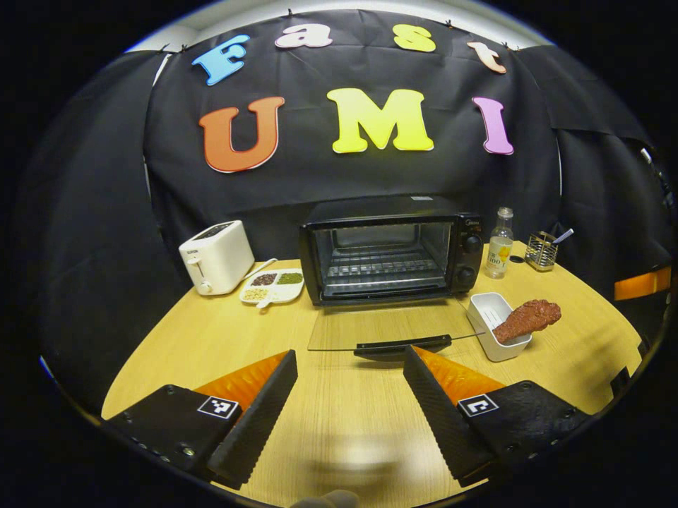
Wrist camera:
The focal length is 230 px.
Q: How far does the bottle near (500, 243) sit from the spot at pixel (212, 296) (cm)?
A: 73.7
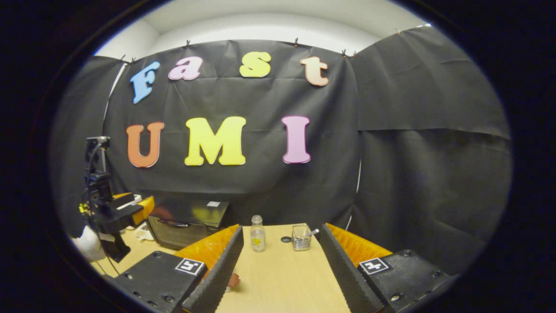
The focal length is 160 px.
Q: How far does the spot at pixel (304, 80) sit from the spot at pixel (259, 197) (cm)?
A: 86.6
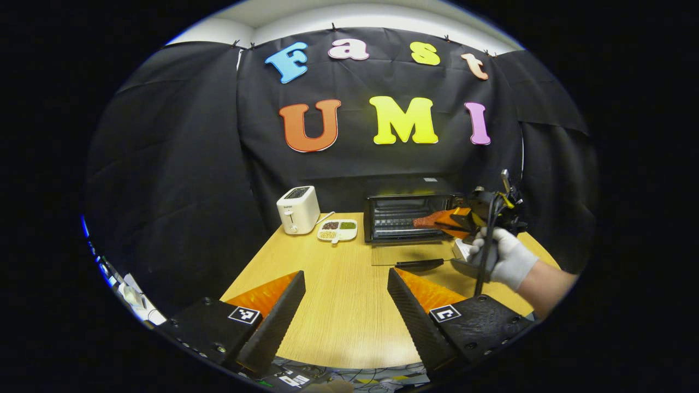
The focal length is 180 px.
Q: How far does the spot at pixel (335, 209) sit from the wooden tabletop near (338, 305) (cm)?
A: 60.0
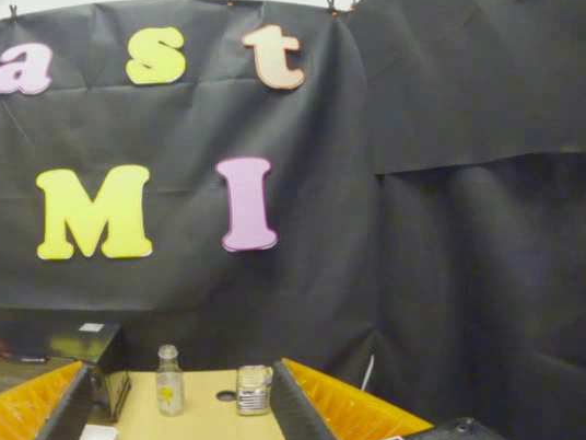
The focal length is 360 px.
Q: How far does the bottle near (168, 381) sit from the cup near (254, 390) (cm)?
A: 18.1
